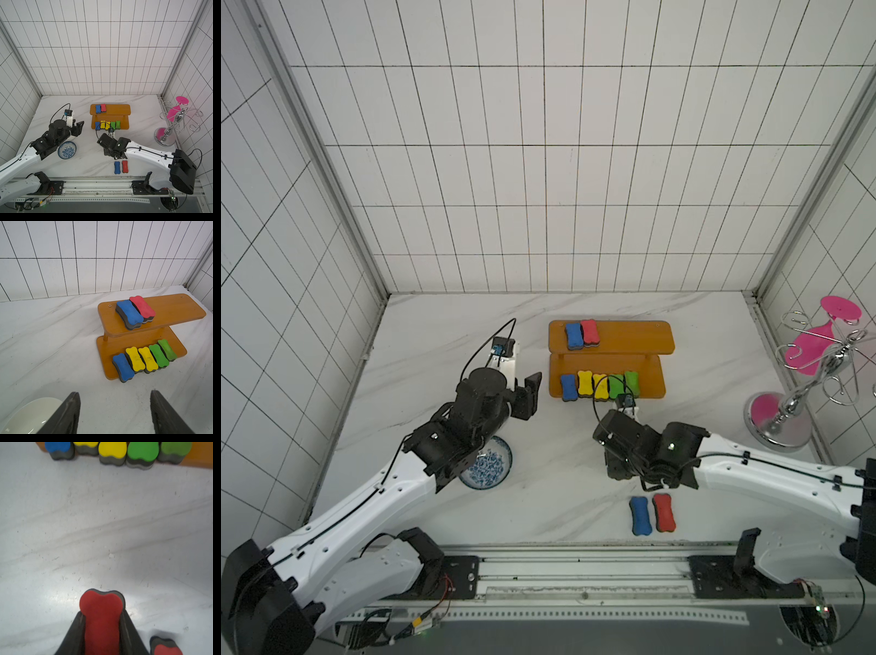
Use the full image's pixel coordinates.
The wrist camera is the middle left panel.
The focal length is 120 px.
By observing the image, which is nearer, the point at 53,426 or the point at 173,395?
the point at 53,426

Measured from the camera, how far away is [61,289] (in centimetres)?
51.4

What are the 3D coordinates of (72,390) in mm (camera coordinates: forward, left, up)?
(301, 83, -146)

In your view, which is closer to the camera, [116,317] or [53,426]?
[53,426]

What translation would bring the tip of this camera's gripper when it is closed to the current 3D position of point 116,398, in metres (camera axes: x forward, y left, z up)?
(0.204, -0.021, -0.116)

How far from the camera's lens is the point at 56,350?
0.36 m

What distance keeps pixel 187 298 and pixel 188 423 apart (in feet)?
1.03

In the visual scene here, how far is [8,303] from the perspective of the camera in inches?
17.67

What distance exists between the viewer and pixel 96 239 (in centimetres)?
43.1

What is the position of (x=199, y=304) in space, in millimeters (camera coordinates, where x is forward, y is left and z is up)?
(603, -489, 110)

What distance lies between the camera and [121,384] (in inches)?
12.61

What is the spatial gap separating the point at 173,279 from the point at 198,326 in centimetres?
32.5

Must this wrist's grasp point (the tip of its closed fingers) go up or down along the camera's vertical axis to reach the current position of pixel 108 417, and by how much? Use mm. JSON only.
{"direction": "down", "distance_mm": 143}

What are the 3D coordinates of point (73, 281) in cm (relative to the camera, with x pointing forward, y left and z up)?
(51.0, 13.6, 17.9)

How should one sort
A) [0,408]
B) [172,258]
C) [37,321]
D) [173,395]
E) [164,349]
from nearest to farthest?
[0,408]
[173,395]
[164,349]
[37,321]
[172,258]

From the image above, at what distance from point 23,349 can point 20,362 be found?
3.9 cm

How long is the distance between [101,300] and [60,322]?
0.20 m

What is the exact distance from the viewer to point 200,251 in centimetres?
61.2

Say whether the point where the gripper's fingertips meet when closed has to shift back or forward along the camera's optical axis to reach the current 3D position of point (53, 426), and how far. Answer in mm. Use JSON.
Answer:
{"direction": "back", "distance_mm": 33}

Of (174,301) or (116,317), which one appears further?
(174,301)

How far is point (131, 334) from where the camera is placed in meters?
0.42

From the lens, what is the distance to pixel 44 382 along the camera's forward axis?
12.00 inches

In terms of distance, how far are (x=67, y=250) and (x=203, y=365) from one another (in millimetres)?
590

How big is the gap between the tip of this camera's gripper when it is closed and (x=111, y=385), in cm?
24.0

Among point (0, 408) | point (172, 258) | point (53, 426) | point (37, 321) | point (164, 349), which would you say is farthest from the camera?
point (172, 258)

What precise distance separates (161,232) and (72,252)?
0.37m

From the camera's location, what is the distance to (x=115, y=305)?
293 millimetres
